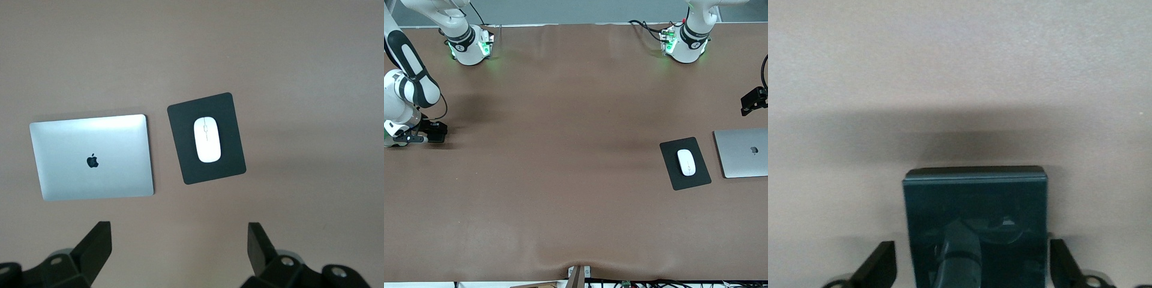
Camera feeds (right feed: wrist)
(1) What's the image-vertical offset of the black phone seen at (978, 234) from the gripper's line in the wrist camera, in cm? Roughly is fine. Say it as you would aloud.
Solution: Up two centimetres.
